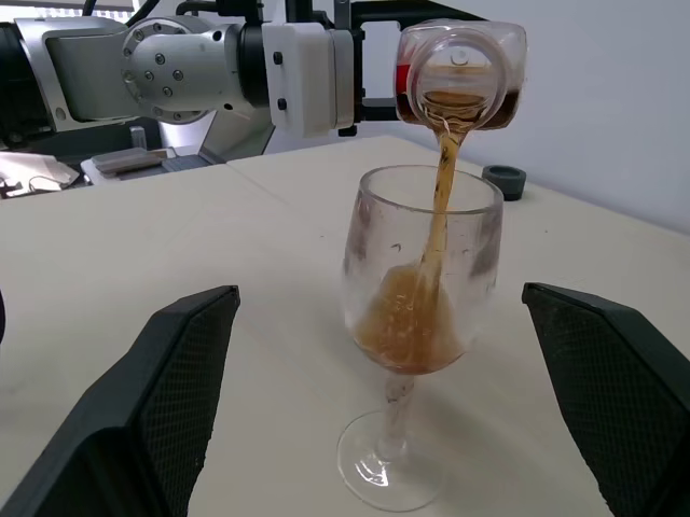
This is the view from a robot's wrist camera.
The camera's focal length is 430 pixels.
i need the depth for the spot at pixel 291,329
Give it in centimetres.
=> approx. 36.0 centimetres
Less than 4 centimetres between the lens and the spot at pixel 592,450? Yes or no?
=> no
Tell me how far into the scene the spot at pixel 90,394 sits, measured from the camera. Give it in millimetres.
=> approx. 61 millimetres
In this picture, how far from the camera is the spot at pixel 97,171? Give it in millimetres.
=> approx. 1011 millimetres
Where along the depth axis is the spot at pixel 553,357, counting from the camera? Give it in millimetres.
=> approx. 90 millimetres
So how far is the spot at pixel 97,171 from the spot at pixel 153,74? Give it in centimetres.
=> approx. 91.4 centimetres
